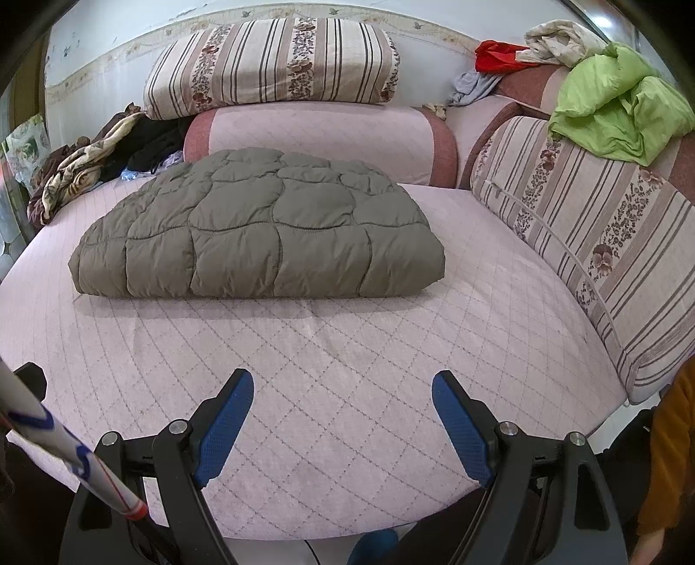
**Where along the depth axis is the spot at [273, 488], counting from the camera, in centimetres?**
Somewhere near 17.3 cm.

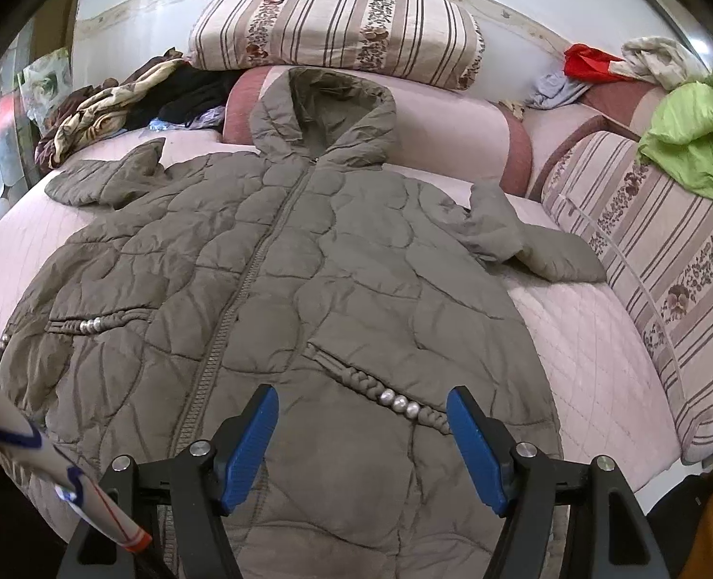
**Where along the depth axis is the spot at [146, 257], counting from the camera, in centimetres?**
Somewhere near 23.1 cm.

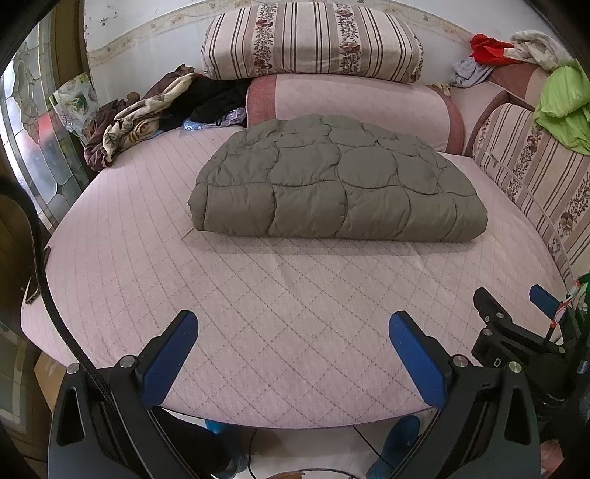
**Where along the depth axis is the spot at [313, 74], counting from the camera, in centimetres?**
Somewhere near 60.2 cm.

